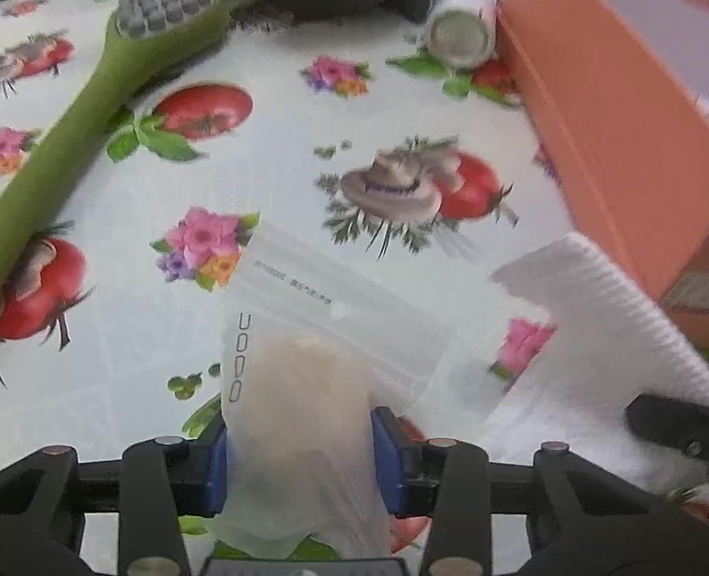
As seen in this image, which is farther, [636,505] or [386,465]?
[386,465]

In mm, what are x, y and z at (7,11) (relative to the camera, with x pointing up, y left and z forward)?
(302, 360, 393)

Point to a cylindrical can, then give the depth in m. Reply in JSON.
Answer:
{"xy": [466, 20], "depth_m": 0.368}

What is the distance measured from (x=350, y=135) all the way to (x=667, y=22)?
38.2cm

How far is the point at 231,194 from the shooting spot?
279 millimetres

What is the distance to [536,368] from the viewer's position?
20.1 centimetres

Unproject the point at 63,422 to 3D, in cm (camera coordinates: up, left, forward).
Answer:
(-5.7, 12.3, 18.8)

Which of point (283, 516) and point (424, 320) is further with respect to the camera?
point (424, 320)

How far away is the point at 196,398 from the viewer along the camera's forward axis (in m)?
0.205

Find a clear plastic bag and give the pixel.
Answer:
(301, 418)

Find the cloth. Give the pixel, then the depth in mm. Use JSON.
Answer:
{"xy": [603, 315], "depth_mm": 170}

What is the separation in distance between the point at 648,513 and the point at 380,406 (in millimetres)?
101

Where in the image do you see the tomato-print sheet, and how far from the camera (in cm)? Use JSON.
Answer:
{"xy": [144, 198], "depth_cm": 27.1}

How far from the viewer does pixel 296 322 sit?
16.2 centimetres

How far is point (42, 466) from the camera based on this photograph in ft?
0.260

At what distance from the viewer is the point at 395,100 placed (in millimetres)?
357

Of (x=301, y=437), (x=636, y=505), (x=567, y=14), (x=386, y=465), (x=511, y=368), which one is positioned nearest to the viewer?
(x=636, y=505)

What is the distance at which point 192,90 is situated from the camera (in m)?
0.337

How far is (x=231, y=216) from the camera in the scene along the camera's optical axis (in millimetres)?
270

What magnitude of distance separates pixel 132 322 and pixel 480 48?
0.339 m

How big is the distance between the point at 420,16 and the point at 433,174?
226mm
